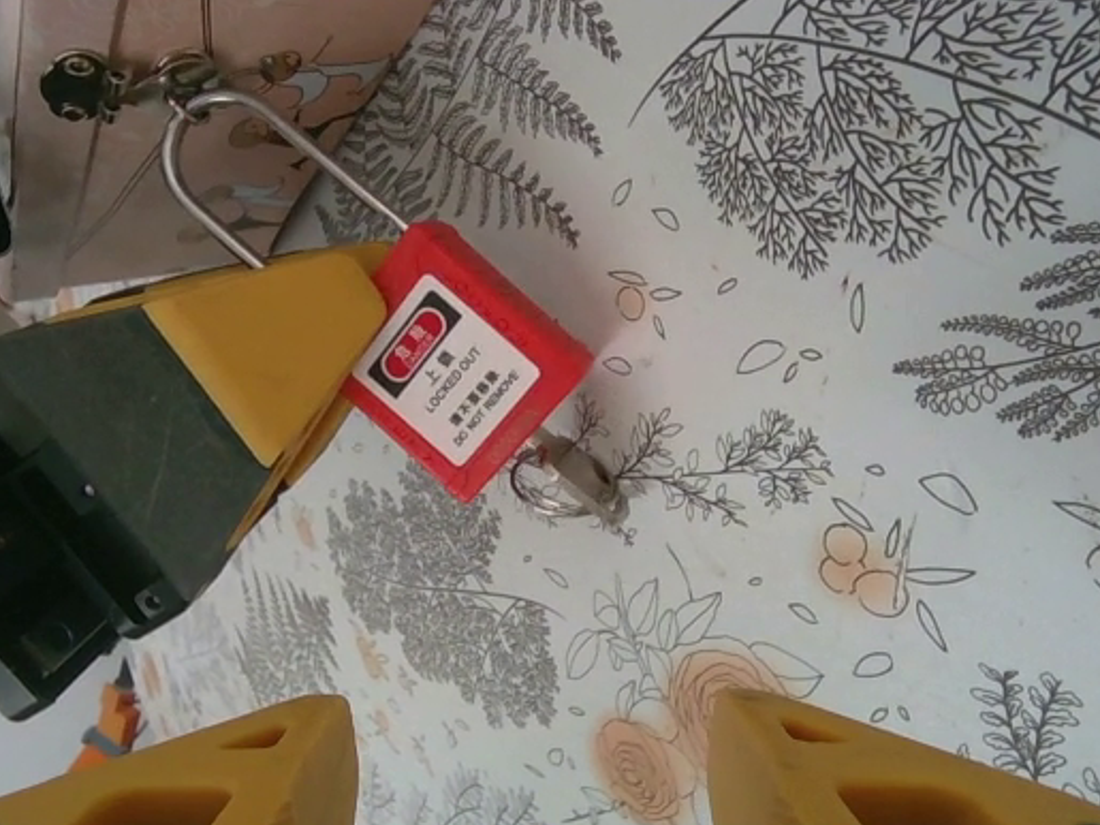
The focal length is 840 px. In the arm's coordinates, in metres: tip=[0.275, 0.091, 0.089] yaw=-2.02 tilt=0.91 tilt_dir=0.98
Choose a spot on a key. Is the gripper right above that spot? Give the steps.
Key: pixel (569, 481)
Spot straight below the gripper: (896, 538)
Error right in the picture ~ -0.074 m
Error up in the picture ~ -0.014 m, after correcting for the viewing angle (in raw pixels, the point is above the landing spot)
Picture right, in the arm's axes = (cos(yaw), sin(yaw)) = (cos(-2.02), sin(-2.02)) = (-0.434, -0.901)
Picture up, in the arm's axes = (-sin(yaw), cos(yaw)) = (0.901, -0.434)
Move = error right * picture right + error up * picture up = -0.074 * (-0.434, -0.901) + (-0.014) * (0.901, -0.434) = (0.020, 0.073) m
Target = tip + move = (0.275, 0.091) + (0.020, 0.073) = (0.295, 0.164) m
Length of the move = sqrt(0.020**2 + 0.073**2) = 0.076 m
Lined up (within 0.02 m)? 0.076 >= 0.02, so no
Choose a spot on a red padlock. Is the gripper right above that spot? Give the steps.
Red padlock: pixel (468, 387)
Spot straight below the gripper: (896, 538)
Error right in the picture ~ -0.074 m
Error up in the picture ~ 0.014 m
Picture right, in the arm's axes = (cos(yaw), sin(yaw)) = (cos(-2.02), sin(-2.02)) = (-0.434, -0.901)
Picture up, in the arm's axes = (-sin(yaw), cos(yaw)) = (0.901, -0.434)
Move = error right * picture right + error up * picture up = -0.074 * (-0.434, -0.901) + 0.014 * (0.901, -0.434) = (0.045, 0.061) m
Target = tip + move = (0.275, 0.091) + (0.045, 0.061) = (0.320, 0.152) m
Length of the move = sqrt(0.045**2 + 0.061**2) = 0.076 m
Lined up (within 0.02 m)? 0.076 >= 0.02, so no
